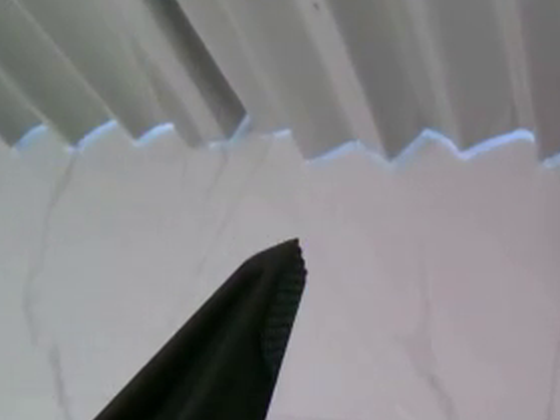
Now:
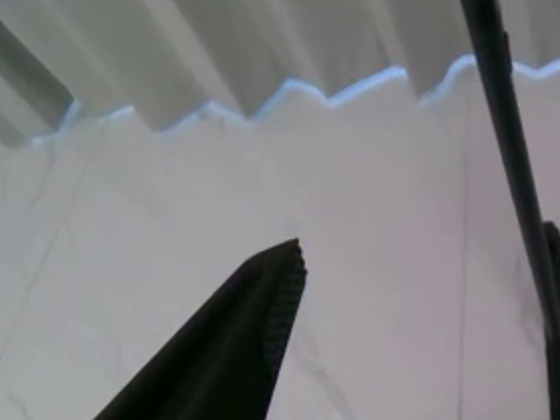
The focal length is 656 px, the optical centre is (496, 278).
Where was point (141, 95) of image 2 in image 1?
[301, 122]
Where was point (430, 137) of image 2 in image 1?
[547, 192]
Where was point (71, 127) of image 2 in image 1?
[241, 138]
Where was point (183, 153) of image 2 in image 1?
[334, 173]
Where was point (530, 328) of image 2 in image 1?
out of view
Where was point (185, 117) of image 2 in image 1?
[336, 148]
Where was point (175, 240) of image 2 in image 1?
[321, 248]
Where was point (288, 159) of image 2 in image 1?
[422, 193]
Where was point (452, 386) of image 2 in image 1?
[542, 412]
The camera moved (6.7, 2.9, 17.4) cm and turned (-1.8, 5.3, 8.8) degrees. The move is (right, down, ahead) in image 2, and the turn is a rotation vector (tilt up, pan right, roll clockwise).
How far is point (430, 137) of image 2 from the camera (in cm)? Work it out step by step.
Same point in image 1: (547, 192)
Lens distortion: small
Corrected for the turn = (547, 192) rotated by (1.8, -5.3, -8.8) degrees = (471, 169)
Shift in x = 471 − 430 = 41 px
Pixels from centre = 471 − 496 = -25 px
Depth = (focal length × move right − pixels from centre × move ahead) / shift = (656 × 6.7 − (-25) × 17.4) / 41 = (4395.2 − (-435)) / 41 = 4830.2 / 41 = 117.8 cm
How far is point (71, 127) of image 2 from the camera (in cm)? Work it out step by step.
Same point in image 1: (241, 138)
Lens distortion: too large to triangulate
Depth by eye ≈ 133.7 cm
